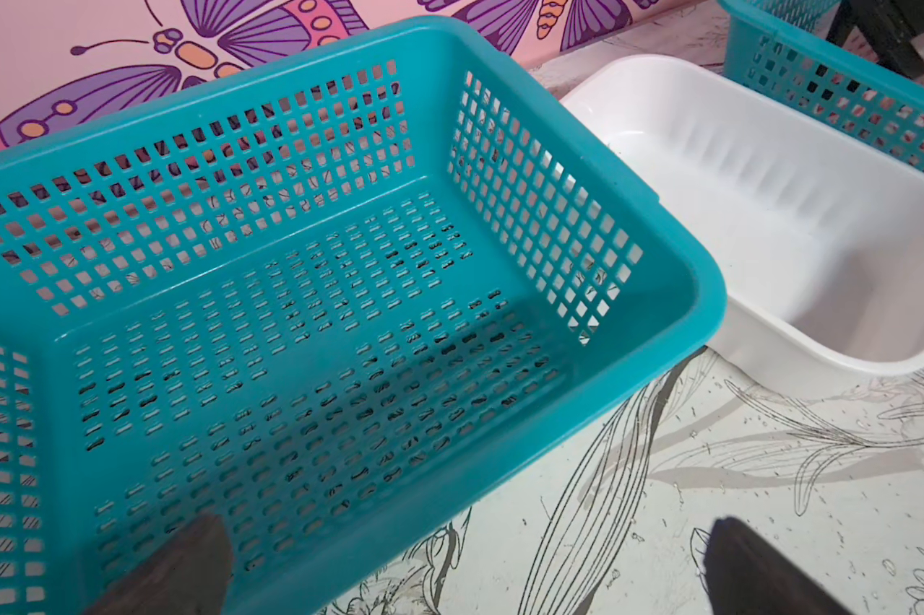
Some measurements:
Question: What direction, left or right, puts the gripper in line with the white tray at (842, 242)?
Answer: right

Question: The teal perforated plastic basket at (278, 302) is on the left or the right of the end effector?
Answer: left

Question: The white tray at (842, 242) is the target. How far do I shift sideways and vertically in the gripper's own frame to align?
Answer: right 264 millimeters; down 51 millimeters

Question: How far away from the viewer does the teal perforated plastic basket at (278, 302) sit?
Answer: 321 millimeters

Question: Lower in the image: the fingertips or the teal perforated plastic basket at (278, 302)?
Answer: the fingertips

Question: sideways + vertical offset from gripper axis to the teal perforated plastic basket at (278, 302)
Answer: left 126 millimeters; down 76 millimeters

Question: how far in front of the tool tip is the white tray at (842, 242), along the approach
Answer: 251 millimeters

